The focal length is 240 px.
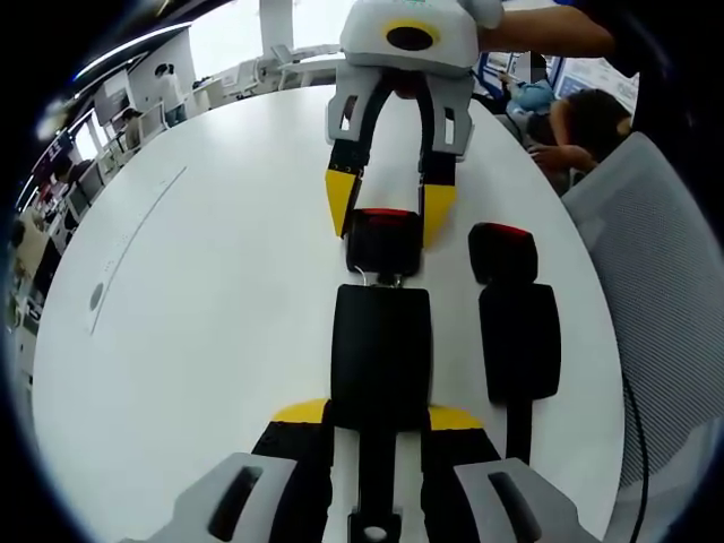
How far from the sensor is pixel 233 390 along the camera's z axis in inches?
4.93

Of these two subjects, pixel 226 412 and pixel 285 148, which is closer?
pixel 226 412

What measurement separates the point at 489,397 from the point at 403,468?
66mm

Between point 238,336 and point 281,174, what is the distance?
182 millimetres

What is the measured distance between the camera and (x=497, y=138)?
30.8cm

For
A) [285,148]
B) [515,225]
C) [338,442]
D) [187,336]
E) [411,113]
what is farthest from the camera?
[411,113]

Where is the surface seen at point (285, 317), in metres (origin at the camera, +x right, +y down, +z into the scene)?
(-0.059, 0.019, 0.152)

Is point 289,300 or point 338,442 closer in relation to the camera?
point 338,442

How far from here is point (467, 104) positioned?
0.393 feet

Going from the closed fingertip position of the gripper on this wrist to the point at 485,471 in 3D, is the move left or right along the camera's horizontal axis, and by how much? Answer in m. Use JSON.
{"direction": "right", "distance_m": 0.030}

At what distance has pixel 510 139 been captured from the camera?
0.315 m

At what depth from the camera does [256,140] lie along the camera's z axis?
282 mm

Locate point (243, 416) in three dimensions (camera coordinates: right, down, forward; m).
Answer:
(-0.081, 0.080, 0.118)

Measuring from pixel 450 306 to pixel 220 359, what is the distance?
0.164 meters

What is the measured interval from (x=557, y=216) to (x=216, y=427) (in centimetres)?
38.3

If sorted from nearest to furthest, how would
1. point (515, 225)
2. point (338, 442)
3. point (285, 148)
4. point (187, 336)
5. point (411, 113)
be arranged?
point (338, 442) → point (187, 336) → point (515, 225) → point (285, 148) → point (411, 113)

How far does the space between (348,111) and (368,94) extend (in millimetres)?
19

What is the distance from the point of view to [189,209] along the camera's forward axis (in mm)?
209

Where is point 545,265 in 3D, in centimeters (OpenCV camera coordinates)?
(15.9, -2.2, 17.9)

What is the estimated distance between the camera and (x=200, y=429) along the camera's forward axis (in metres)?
0.109

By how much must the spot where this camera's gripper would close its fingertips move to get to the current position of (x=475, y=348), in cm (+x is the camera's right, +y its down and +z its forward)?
(6.3, -1.9, 2.8)

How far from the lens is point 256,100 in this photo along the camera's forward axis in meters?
0.430

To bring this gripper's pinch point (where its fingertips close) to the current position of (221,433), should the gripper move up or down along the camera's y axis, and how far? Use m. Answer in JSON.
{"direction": "down", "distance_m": 0.035}

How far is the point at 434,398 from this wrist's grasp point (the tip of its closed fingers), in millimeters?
36

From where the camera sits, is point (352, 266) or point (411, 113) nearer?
point (352, 266)

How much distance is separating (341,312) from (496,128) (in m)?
0.457

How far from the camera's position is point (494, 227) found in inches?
6.19
